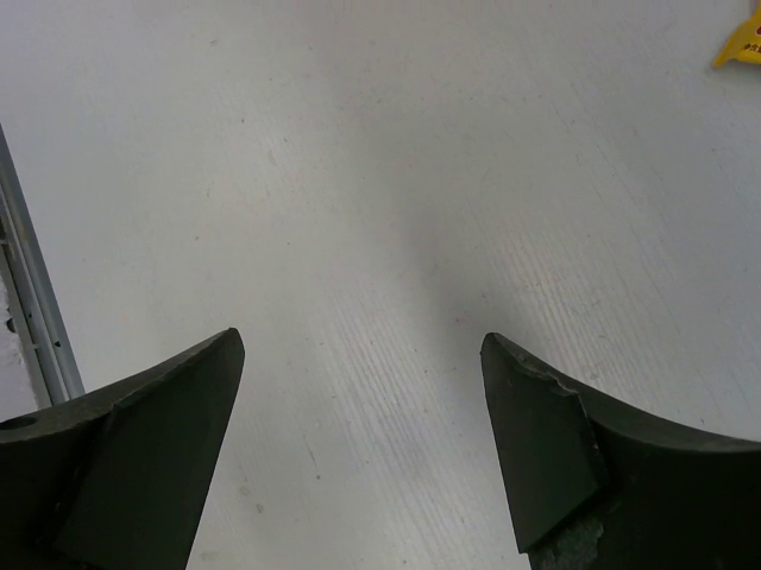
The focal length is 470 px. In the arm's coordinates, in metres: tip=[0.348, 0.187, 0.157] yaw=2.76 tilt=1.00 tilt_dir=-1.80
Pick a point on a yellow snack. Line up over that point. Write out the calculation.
Yellow snack: pixel (740, 45)
Where the gripper would land: (424, 341)
Gap right in the image ≈ 0.168 m
Gap up in the image ≈ 0.151 m
Image right, in the arm's axes = (cos(yaw), sin(yaw)) = (cos(2.76), sin(2.76)) = (-0.928, 0.372)
Image up, in the arm's axes = (-sin(yaw), cos(yaw)) = (-0.372, -0.928)
Move = gap right × image right + gap up × image up = 0.168 × (-0.928, 0.372) + 0.151 × (-0.372, -0.928) = (-0.212, -0.078) m
New position = tip + move = (0.348, 0.187) + (-0.212, -0.078) = (0.136, 0.109) m
Distance to move = √((-0.212)² + (-0.078)²) = 0.226 m
Lined up before the move (within 0.02 m)? 0.226 ≥ 0.02, so no
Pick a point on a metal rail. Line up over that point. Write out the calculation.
Metal rail: pixel (30, 298)
Where the gripper would land: (424, 341)
Gap right in the image ≈ -0.323 m
Gap up in the image ≈ 0.032 m
Image right, in the arm's axes = (cos(yaw), sin(yaw)) = (cos(2.76), sin(2.76)) = (-0.928, 0.372)
Image up, in the arm's axes = (-sin(yaw), cos(yaw)) = (-0.372, -0.928)
Move = gap right × image right + gap up × image up = -0.323 × (-0.928, 0.372) + 0.032 × (-0.372, -0.928) = (0.288, -0.150) m
New position = tip + move = (0.348, 0.187) + (0.288, -0.150) = (0.636, 0.037) m
Distance to move = √(0.288² + (-0.150)²) = 0.325 m
Lined up before the move (within 0.02 m)? 0.325 ≥ 0.02, so no
